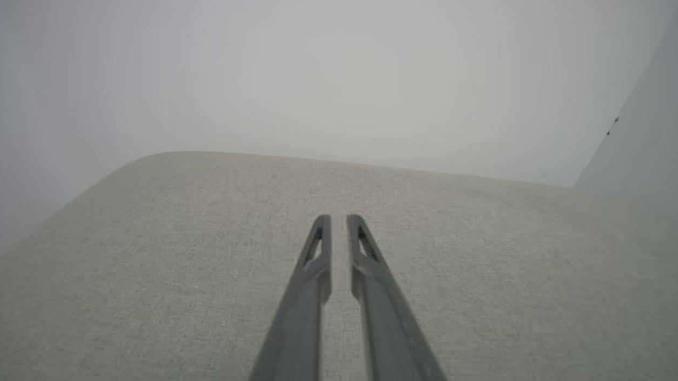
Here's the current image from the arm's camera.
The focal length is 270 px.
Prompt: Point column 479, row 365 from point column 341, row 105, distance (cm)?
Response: ~51.7 centimeters

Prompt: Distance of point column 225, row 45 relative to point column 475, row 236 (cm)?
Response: ~55.5 centimeters

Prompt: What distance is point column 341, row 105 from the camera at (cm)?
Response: ~59.4 centimeters

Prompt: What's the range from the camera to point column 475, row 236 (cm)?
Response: ~31.9 centimeters

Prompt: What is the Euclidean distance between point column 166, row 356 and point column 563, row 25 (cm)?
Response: ~80.4 centimeters

